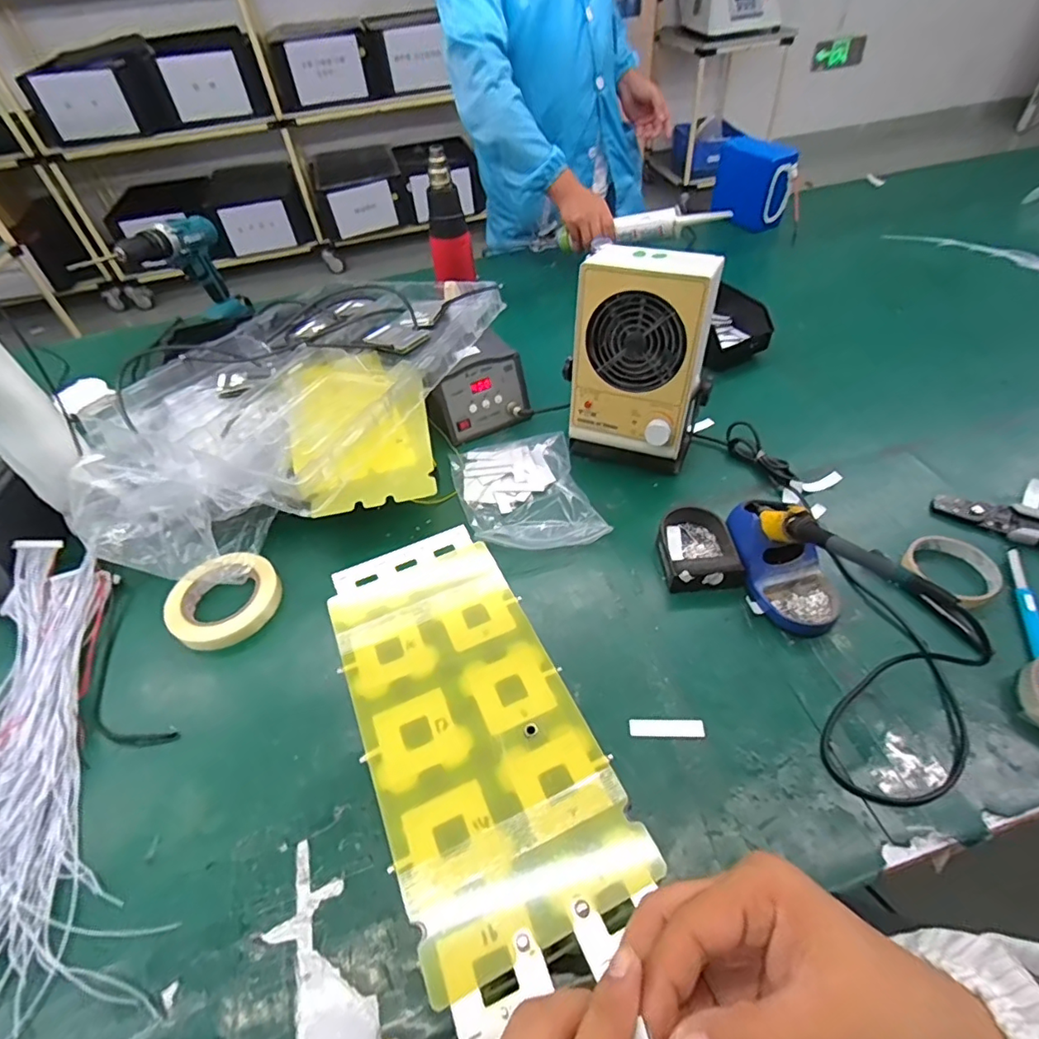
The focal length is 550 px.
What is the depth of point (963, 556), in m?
0.572
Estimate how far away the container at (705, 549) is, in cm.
60.4
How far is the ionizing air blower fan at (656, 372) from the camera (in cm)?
66.8
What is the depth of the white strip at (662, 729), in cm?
49.3
